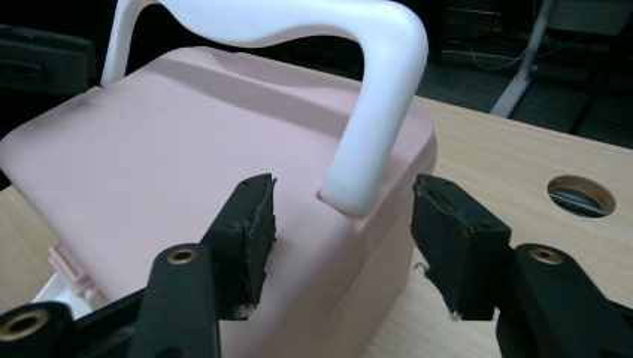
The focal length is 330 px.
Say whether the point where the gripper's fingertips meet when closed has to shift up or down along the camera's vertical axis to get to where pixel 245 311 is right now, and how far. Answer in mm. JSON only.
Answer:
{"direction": "down", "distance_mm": 22}

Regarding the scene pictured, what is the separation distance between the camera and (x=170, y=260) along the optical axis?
6.3 cm

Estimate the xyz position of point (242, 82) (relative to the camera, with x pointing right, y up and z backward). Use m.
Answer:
(-0.043, 0.056, -0.189)

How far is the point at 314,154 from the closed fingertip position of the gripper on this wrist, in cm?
2.3

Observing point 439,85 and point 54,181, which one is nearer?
point 54,181

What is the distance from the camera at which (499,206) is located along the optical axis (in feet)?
0.948

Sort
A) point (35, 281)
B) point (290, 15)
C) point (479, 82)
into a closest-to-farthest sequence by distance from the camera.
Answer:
1. point (290, 15)
2. point (35, 281)
3. point (479, 82)

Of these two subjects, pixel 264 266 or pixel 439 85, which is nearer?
pixel 264 266

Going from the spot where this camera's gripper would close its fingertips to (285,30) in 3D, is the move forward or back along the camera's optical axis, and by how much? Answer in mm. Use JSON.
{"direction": "forward", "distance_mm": 28}

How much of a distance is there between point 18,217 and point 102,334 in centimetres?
42.1

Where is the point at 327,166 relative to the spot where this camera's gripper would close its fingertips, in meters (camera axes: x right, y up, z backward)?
(-0.005, 0.011, -0.004)

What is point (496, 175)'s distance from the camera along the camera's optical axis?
314 mm

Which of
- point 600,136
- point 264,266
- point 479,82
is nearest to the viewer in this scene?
point 264,266

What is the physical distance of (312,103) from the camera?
0.535ft

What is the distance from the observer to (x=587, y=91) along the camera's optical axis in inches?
53.78

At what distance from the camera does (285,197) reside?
0.106 metres

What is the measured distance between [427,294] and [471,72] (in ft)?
5.349

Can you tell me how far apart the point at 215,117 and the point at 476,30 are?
213.7 cm

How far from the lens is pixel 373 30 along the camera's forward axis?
0.375ft

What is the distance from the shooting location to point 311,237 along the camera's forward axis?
0.305 ft

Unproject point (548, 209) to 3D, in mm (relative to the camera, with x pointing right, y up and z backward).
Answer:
(202, -27, -280)

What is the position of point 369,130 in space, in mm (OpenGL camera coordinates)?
(16, 14, -96)

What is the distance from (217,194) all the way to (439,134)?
0.307 meters

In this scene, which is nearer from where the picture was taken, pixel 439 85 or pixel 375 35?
pixel 375 35

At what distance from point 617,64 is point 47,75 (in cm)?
120.0

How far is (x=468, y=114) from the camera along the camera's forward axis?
384 mm

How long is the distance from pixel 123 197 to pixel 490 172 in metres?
0.313
